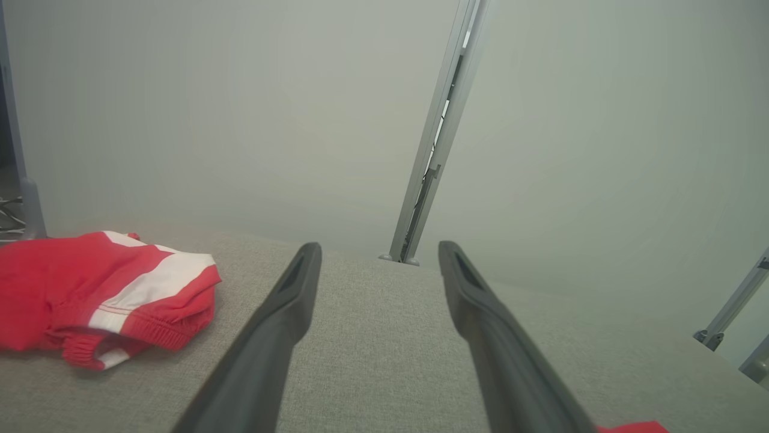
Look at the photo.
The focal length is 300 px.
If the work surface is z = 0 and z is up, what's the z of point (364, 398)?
0.0 cm
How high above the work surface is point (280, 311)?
15.7 cm
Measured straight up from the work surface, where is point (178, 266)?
3.9 cm
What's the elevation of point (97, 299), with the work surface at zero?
4.3 cm
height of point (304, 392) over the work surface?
0.0 cm
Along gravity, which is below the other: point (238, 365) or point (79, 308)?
Point (79, 308)
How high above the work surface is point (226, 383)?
15.3 cm
